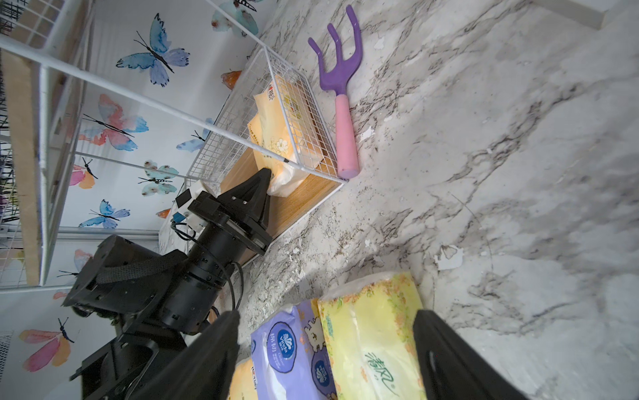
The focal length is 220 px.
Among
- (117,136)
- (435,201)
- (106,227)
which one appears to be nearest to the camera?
(435,201)

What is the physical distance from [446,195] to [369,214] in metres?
0.081

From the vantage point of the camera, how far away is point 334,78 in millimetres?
312

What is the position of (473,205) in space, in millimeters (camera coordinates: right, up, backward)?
(130, -5, -190)

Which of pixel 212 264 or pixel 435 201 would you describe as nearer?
pixel 435 201

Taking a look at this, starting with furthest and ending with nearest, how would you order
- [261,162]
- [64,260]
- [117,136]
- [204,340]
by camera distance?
[64,260] → [117,136] → [261,162] → [204,340]

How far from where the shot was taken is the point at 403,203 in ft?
0.756

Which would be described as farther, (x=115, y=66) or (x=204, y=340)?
(x=115, y=66)

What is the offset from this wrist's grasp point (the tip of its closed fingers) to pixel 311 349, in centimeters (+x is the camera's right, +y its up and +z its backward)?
(-1.0, -9.1, -13.1)

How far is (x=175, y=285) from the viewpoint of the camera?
9.20 inches

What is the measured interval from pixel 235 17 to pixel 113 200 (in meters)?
0.630

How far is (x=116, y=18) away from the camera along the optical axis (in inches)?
16.76

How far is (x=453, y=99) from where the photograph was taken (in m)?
0.212

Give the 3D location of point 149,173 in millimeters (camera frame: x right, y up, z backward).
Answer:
(-523, 71, -678)

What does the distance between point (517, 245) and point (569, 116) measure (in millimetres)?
93

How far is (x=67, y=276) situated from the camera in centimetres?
66.0

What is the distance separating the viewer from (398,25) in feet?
0.859

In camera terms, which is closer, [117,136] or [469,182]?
[469,182]

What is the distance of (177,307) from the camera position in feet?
0.757

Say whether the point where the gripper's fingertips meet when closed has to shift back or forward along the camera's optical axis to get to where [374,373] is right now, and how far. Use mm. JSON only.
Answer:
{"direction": "forward", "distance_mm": 81}

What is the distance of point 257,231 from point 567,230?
0.278 m

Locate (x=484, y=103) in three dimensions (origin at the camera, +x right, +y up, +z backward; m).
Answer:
(0.142, 0.077, -0.195)

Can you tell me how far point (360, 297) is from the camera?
193mm

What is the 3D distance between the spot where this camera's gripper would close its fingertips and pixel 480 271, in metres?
0.155

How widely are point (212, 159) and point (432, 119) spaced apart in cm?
53.2

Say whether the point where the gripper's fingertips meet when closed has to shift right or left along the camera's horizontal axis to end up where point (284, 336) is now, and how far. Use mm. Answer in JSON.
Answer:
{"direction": "left", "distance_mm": 39}

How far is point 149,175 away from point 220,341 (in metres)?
0.785
